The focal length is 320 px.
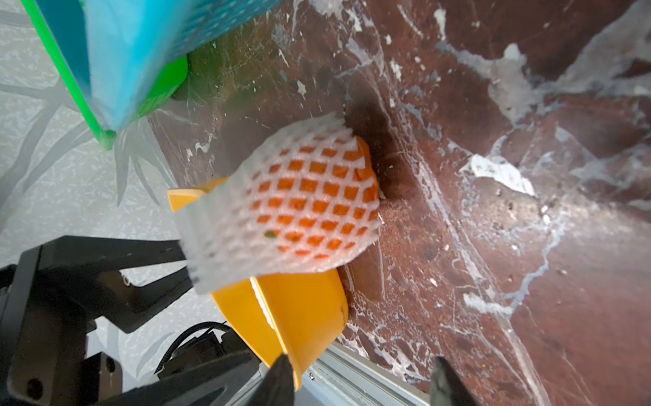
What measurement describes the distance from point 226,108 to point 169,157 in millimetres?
397

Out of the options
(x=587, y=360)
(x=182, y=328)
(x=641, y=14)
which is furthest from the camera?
(x=182, y=328)

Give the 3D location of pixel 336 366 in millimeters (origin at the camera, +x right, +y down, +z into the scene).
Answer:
(15, 169, 370)

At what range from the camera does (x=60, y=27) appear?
0.513 ft

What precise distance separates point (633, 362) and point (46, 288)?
0.809 ft

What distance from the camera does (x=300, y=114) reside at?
0.219 m

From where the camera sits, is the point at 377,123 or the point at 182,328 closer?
the point at 377,123

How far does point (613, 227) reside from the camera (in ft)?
0.316

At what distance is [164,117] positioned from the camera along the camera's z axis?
1.801 ft

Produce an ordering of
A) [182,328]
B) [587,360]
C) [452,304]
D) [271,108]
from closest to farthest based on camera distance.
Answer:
[587,360], [452,304], [271,108], [182,328]

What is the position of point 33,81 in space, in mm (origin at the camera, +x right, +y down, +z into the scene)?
(-540, -215, 655)

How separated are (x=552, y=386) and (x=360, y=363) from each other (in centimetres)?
19.2

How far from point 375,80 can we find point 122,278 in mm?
171

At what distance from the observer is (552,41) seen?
0.089 m

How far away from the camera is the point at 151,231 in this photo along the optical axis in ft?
2.457

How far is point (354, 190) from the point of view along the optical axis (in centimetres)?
15.6

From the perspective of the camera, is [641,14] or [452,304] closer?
[641,14]

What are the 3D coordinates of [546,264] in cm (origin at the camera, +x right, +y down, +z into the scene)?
(8.7, 2.2, 12.0)

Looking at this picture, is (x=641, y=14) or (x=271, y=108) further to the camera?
(x=271, y=108)

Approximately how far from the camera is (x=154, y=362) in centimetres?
75.3

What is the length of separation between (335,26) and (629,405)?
0.196 m

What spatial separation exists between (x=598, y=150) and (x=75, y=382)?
0.236m

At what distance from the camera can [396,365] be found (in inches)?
10.09
